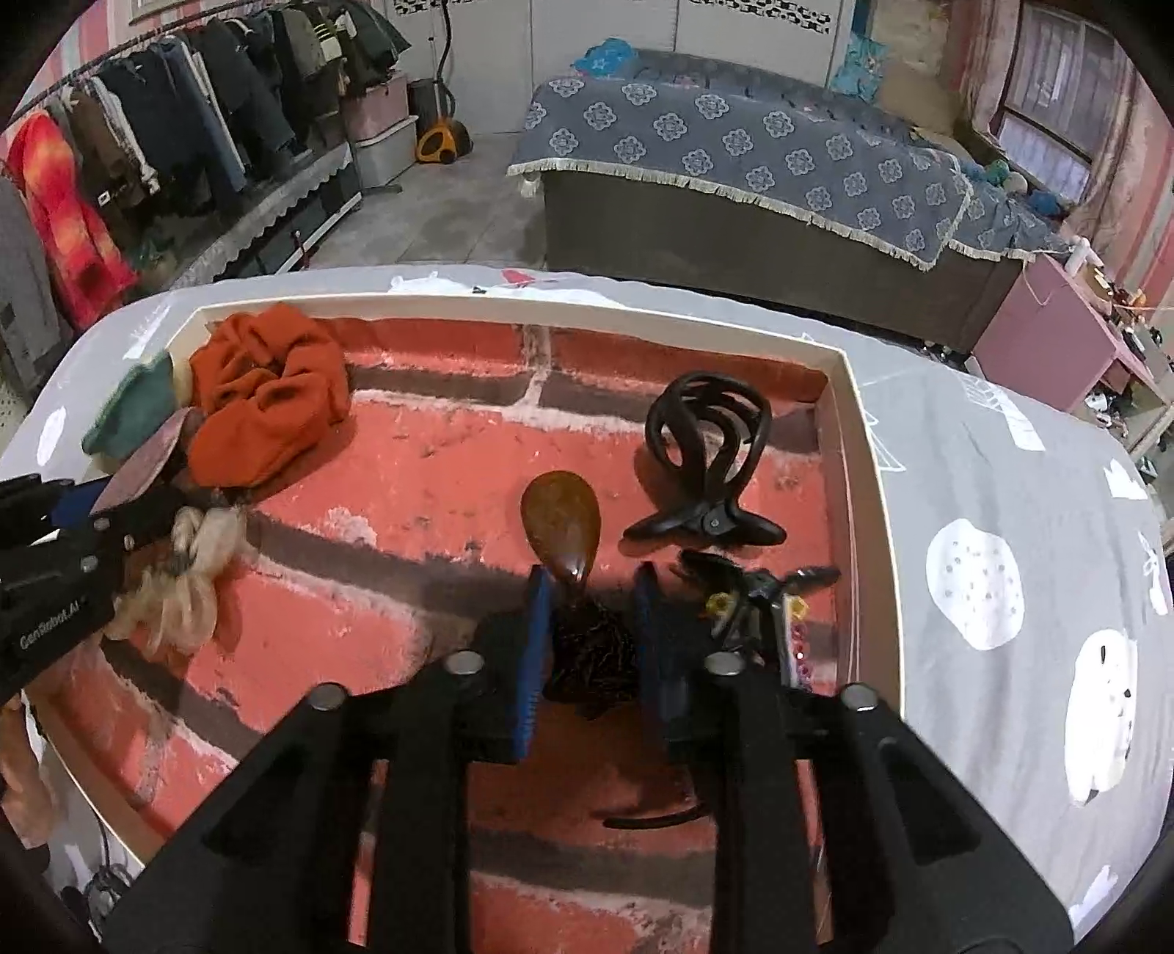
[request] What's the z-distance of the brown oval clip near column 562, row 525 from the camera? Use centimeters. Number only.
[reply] 13.8
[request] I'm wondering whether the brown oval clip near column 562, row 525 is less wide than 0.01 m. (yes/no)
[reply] no
